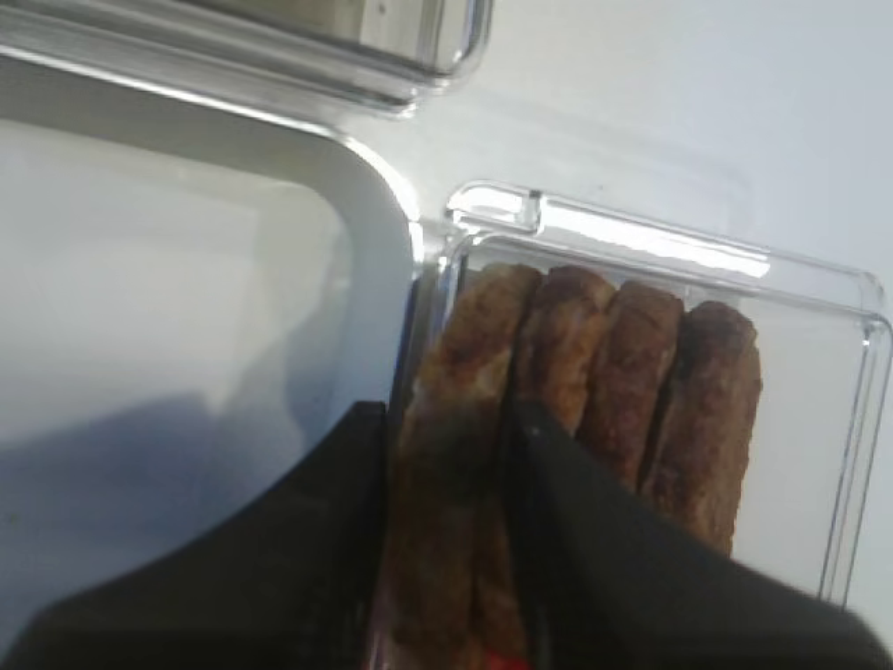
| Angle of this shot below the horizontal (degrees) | 66° |
